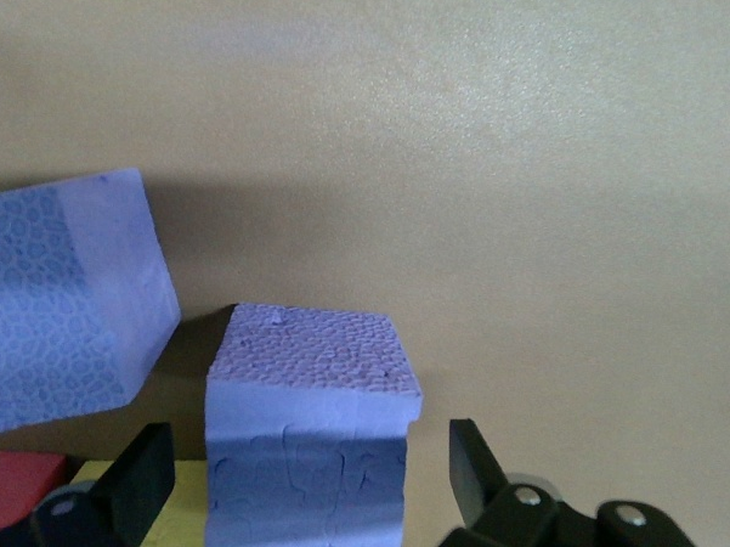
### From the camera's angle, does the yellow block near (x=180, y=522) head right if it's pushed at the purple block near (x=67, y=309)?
No.

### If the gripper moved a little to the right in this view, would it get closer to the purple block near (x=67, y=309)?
No.

